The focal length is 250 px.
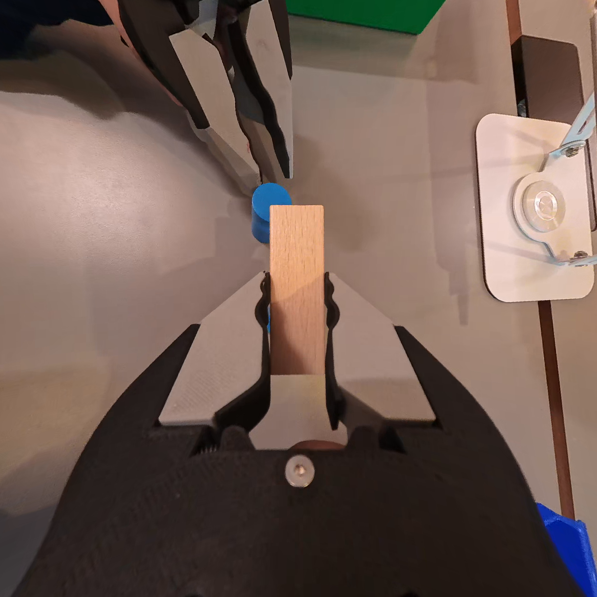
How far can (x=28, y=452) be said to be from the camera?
0.20 meters

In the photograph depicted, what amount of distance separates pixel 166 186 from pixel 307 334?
19.7cm

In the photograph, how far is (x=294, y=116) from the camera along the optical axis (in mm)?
254

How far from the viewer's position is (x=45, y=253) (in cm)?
20.5

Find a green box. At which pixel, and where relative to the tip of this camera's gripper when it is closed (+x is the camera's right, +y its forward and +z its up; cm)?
(355, 13), offset (5.9, 10.5, 27.9)

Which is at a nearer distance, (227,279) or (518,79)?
(227,279)

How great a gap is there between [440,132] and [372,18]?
0.14 m

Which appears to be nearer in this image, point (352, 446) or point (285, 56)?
point (352, 446)

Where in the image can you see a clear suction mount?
(533, 206)

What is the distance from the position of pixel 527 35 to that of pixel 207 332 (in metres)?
0.53

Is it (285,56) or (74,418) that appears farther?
(74,418)

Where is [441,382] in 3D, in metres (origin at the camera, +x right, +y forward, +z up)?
(0.042, 0.073, -0.024)

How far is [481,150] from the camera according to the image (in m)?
0.30

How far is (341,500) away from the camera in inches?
1.80

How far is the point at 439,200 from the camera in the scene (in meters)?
0.28

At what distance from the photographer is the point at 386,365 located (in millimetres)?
78

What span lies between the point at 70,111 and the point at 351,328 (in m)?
0.30

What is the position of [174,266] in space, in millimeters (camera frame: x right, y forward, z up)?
(-111, 225, 29)

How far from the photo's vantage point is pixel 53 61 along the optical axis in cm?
21.2
